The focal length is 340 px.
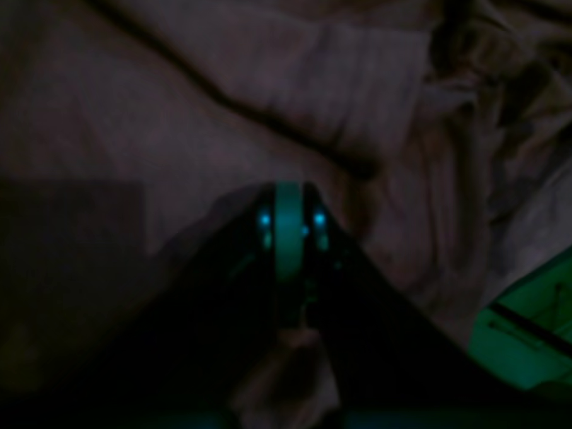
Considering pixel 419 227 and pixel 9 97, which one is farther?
pixel 419 227

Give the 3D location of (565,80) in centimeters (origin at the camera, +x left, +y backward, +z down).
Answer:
(-14.1, -17.3, -6.8)

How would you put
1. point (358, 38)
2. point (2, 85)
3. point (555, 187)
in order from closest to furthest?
point (2, 85), point (358, 38), point (555, 187)

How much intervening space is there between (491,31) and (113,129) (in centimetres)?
14.8

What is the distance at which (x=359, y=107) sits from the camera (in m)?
0.127

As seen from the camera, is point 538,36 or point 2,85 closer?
point 2,85

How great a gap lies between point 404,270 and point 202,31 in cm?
12.4

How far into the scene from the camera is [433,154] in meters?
0.154

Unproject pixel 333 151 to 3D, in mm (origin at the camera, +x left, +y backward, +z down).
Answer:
(-18, -131, -24)

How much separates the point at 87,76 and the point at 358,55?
3.55 inches

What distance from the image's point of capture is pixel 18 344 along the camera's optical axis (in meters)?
0.109

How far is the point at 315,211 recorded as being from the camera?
92 mm

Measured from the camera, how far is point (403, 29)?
13.5 cm

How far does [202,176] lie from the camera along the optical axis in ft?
0.382

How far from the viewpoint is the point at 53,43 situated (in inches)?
3.67

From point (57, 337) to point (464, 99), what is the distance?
182 millimetres

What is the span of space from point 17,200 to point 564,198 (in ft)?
0.865

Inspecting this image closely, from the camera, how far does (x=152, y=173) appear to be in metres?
0.111

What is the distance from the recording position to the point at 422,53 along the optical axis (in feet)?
0.453

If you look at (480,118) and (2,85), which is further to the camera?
(480,118)

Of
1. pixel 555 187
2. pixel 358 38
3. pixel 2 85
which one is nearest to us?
pixel 2 85

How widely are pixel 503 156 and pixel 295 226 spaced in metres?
0.140

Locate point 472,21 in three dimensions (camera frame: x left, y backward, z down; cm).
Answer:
(-7.4, -13.6, -7.6)
